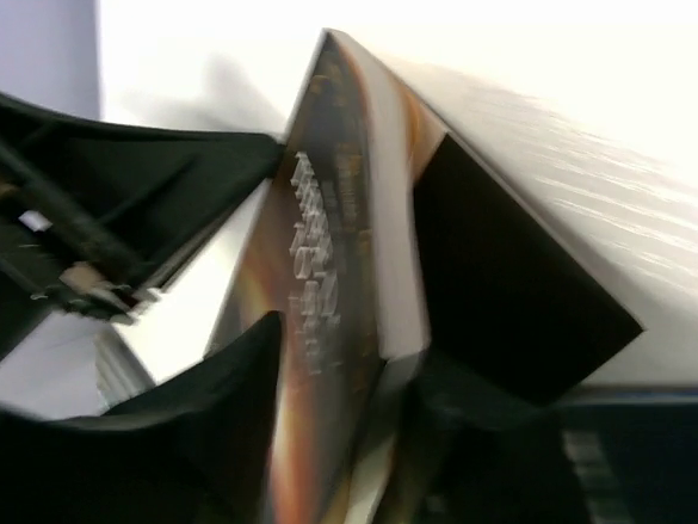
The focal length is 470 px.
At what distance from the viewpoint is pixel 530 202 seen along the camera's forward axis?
0.124m

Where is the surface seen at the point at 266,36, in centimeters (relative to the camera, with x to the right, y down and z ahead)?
(-3.5, -9.6, 20.0)

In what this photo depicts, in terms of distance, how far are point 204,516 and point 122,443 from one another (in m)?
0.031

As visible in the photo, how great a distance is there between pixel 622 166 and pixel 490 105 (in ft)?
0.125

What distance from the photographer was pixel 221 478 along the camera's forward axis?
0.076 metres

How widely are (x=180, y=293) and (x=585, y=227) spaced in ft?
0.892

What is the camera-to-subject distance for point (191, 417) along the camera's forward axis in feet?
0.227

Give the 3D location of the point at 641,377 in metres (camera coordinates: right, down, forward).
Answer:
(0.064, 0.025, 0.103)

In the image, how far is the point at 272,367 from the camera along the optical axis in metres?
0.121

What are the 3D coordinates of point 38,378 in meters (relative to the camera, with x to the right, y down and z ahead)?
(-0.316, 0.119, 0.476)

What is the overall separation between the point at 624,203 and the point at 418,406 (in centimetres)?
6.9

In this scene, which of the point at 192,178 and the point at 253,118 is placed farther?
the point at 253,118

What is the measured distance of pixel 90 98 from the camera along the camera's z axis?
39.1cm

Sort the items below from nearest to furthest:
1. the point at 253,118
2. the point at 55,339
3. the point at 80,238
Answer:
the point at 80,238
the point at 253,118
the point at 55,339

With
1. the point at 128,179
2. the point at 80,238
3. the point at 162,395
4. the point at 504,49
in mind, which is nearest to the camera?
the point at 162,395

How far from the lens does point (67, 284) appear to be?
0.142 m

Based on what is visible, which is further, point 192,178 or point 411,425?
point 192,178

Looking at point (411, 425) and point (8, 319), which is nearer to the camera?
point (411, 425)

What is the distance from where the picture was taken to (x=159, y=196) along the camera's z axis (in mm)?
172

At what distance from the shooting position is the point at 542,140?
11.9cm

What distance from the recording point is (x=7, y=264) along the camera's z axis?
139 millimetres

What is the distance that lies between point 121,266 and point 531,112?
0.131 metres
